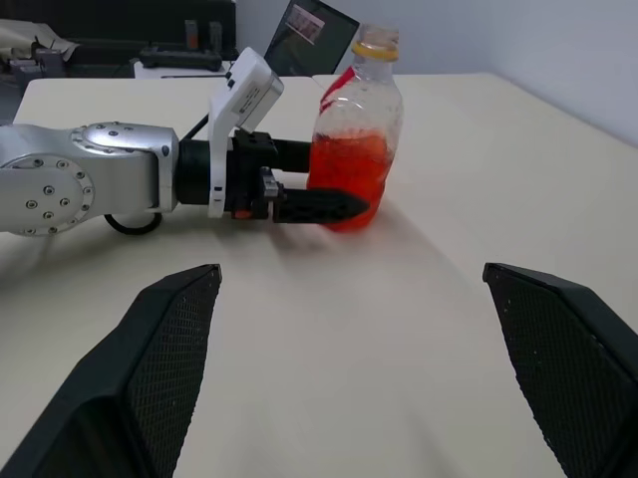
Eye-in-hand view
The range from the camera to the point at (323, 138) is 31.0 cm.
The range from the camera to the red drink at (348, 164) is 31.6 cm.
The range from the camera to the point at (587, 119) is 68.3 cm.
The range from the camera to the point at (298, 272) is 31.5 cm.
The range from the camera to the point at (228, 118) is 28.1 cm.
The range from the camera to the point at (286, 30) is 96.4 cm.
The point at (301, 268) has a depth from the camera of 31.8 cm.
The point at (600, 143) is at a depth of 61.3 cm.
